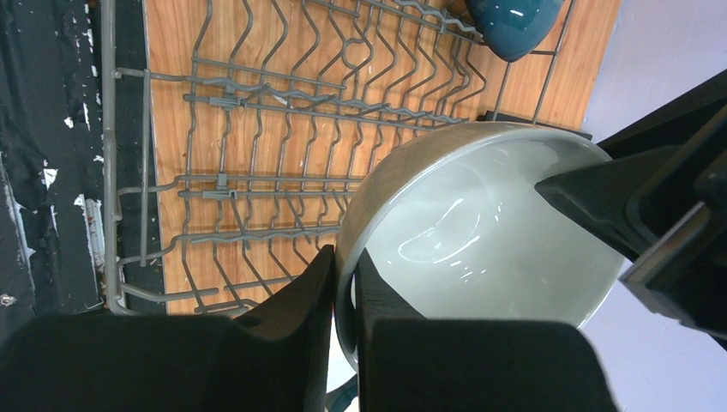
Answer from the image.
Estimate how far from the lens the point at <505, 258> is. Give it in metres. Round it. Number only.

0.18

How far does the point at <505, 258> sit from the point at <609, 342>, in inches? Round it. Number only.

27

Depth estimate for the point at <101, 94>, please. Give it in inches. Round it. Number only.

11

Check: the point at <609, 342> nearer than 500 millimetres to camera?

No.

